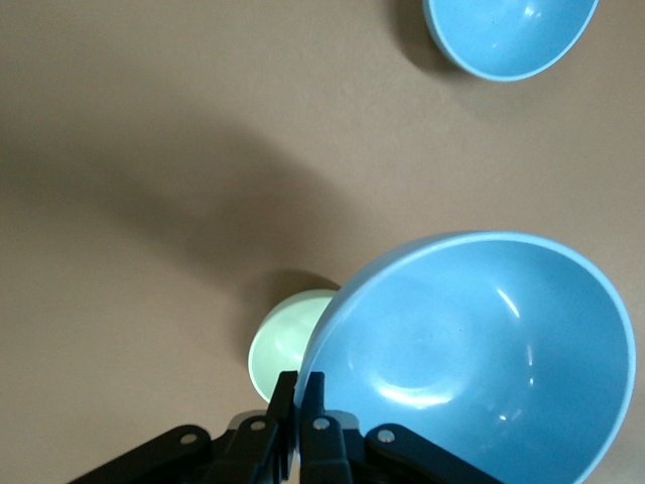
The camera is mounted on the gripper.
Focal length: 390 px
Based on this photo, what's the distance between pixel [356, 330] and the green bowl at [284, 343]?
0.217 meters.

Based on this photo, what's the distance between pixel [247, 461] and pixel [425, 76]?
0.336 meters.

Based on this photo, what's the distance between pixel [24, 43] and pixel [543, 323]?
0.388 meters.

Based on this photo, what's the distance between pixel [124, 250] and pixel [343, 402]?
0.271 meters.

